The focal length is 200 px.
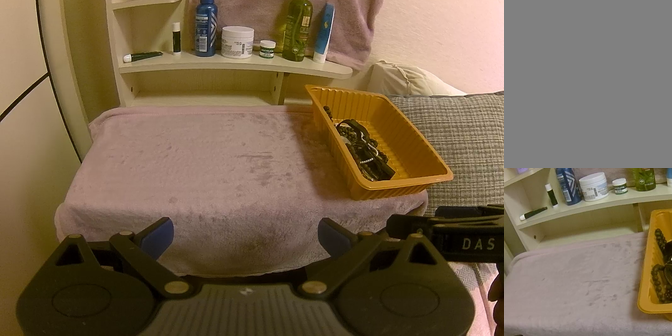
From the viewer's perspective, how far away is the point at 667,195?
0.386 m

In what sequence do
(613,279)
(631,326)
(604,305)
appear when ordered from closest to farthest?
(631,326), (604,305), (613,279)

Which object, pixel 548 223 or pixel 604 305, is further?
pixel 548 223

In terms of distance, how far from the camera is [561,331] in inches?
12.40

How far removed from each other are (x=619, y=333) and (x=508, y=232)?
0.552 m

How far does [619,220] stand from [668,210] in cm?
17.6

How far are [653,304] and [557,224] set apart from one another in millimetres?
459

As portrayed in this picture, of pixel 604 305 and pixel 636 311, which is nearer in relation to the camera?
pixel 636 311

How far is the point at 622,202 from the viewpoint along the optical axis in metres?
0.425

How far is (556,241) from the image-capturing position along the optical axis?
0.590 metres

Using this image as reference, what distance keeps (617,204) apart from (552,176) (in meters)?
0.213

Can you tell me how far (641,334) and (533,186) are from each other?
48.7 centimetres

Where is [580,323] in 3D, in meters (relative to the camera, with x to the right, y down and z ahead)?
(-0.014, 0.109, 0.303)

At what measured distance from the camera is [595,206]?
0.448 meters

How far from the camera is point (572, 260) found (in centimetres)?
45.5

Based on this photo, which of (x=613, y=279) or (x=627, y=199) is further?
(x=627, y=199)

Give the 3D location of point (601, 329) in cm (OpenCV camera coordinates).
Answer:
(1.8, 11.3, 28.6)

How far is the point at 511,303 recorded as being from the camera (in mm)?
414

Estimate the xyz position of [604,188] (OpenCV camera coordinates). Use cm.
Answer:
(3.1, -14.7, 45.5)

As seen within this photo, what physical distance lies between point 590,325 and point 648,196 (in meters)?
0.276

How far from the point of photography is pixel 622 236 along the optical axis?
46.8cm

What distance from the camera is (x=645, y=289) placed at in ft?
0.769

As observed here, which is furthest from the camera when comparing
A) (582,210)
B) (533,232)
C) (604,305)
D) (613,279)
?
(533,232)
